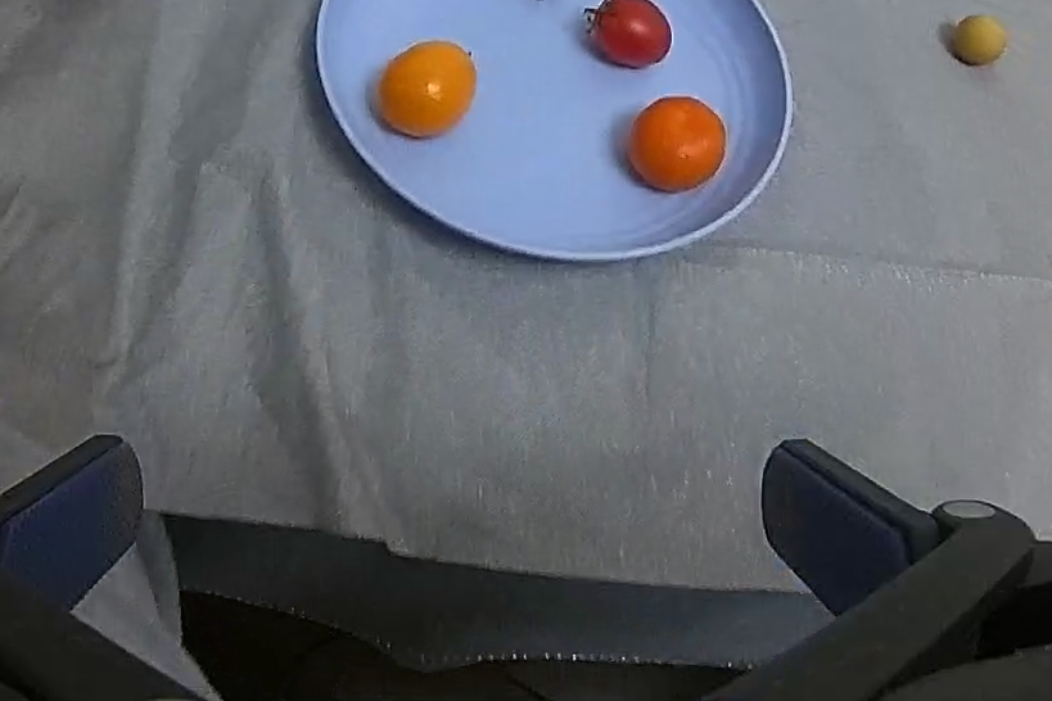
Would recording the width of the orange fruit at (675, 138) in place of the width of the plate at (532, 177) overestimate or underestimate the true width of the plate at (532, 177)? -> underestimate
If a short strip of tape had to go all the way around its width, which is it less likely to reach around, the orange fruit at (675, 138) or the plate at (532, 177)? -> the plate
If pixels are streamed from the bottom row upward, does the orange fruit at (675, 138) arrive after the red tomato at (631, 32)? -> no
